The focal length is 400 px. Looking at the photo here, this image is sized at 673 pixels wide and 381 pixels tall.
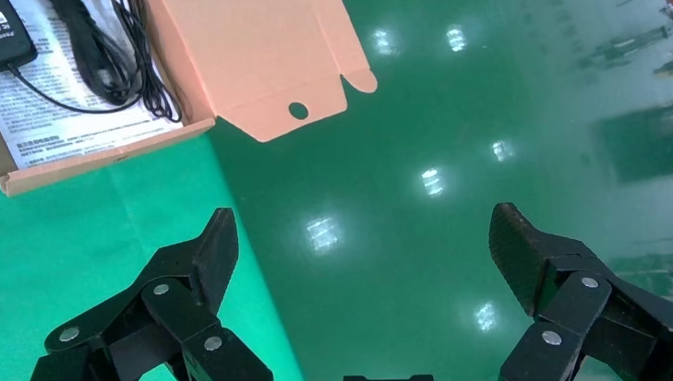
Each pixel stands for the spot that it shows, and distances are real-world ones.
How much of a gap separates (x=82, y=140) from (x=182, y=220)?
4.57 inches

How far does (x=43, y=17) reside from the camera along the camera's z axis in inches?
14.54

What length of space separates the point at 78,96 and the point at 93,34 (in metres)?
0.064

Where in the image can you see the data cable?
(95, 40)

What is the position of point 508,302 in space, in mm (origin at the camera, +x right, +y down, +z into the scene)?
(338, 220, 786)

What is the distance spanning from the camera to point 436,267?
2.185 feet

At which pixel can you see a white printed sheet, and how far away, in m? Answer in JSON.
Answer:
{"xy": [54, 123], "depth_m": 0.357}

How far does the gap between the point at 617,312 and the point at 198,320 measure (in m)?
0.101

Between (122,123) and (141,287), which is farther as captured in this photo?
(122,123)

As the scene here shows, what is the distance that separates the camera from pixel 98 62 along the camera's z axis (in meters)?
0.385

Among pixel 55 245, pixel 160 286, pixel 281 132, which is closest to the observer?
pixel 160 286

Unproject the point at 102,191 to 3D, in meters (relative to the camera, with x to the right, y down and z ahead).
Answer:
(-0.218, 0.001, 0.373)

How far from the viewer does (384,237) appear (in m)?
0.601

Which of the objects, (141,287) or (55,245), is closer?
(141,287)

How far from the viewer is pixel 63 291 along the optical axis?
338 millimetres

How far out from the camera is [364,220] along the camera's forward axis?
582mm

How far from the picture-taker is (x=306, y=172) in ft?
1.750

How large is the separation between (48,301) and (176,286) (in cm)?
31.1

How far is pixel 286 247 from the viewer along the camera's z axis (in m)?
0.490
